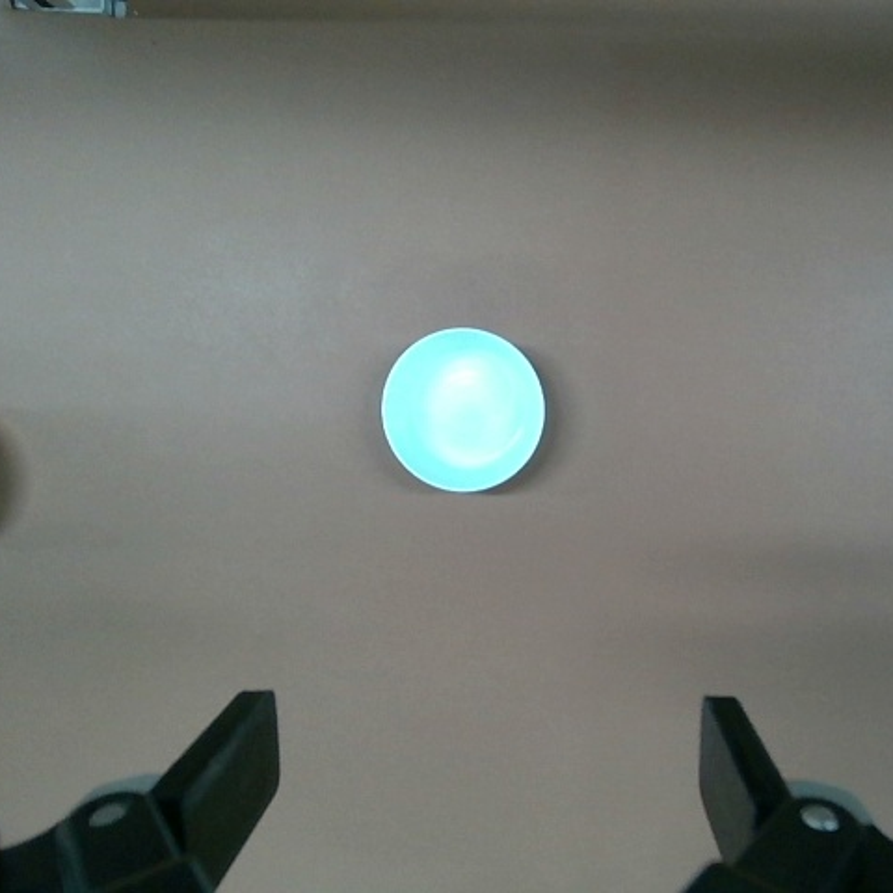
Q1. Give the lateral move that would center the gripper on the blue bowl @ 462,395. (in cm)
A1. Best guess: 5.0 centimeters to the left.

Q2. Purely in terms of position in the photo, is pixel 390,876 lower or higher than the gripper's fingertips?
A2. Pixel 390,876 is lower in the photo.

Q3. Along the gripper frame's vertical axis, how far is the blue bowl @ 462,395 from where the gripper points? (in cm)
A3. Move 5.5 centimeters up.

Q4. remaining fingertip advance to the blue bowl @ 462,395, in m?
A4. Roughly 0.419 meters ahead of the tips.

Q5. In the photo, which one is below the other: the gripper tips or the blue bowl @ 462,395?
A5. In the photo, the gripper tips are below the blue bowl @ 462,395.

